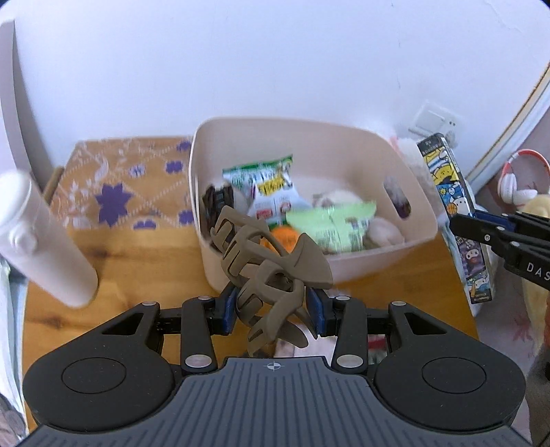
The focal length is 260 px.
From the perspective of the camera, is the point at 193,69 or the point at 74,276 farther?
the point at 193,69

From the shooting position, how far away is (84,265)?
0.238 meters

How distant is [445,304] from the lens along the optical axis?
0.380 m

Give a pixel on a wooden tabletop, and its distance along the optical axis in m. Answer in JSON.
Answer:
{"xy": [138, 261], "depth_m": 0.308}

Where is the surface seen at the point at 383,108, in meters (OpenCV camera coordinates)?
(0.174, -0.204, 0.365)

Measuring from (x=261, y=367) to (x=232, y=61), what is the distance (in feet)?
1.402

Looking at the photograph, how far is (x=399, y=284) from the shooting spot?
385mm

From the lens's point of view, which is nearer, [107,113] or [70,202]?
[70,202]

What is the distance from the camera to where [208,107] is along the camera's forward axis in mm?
413

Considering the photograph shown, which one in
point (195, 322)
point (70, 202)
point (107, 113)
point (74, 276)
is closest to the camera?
point (195, 322)

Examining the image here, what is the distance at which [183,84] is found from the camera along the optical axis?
0.379 metres

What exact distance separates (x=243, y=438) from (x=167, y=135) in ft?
1.741

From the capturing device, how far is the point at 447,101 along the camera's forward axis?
32.5 cm

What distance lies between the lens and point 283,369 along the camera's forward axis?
0.060m

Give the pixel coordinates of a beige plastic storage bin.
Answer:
[371, 265]

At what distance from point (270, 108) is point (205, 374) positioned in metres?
0.427

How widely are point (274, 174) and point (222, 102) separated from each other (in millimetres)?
177

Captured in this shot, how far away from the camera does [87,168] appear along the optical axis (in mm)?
352

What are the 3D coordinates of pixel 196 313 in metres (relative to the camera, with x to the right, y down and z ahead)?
(-0.030, 0.030, 0.087)
